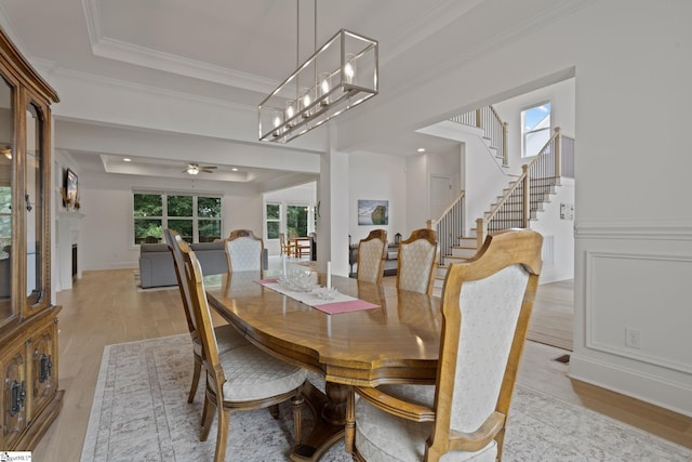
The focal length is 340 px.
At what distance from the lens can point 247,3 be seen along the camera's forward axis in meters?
2.65

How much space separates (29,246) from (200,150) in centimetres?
469

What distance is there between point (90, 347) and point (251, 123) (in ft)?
10.3

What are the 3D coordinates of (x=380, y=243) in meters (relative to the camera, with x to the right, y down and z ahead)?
(0.29, 0.11, 2.92)

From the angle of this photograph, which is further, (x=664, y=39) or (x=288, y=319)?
(x=664, y=39)

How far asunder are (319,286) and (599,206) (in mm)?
2038

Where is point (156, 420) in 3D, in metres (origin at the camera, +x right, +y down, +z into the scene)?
(-1.08, 1.07, 1.95)

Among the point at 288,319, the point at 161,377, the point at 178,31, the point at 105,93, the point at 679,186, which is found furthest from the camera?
the point at 105,93

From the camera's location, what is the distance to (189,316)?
2.05 meters

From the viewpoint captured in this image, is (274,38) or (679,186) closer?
(679,186)

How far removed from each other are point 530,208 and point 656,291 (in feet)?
17.0

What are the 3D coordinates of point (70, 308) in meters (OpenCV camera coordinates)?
(-3.66, 1.04, 4.56)

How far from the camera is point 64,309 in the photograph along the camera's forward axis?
4496mm

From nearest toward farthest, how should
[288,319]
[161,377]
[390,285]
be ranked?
[288,319], [161,377], [390,285]

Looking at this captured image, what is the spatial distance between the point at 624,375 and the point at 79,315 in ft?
18.0

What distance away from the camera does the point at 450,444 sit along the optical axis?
0.96 m

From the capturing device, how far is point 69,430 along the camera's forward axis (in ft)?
6.08

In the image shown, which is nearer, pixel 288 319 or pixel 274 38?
pixel 288 319

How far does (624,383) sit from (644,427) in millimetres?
452

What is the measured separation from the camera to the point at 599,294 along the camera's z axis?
2.38 metres

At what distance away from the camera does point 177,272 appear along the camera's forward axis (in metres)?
1.93

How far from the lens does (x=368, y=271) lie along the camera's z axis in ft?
9.98

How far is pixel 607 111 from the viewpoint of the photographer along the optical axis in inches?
92.7
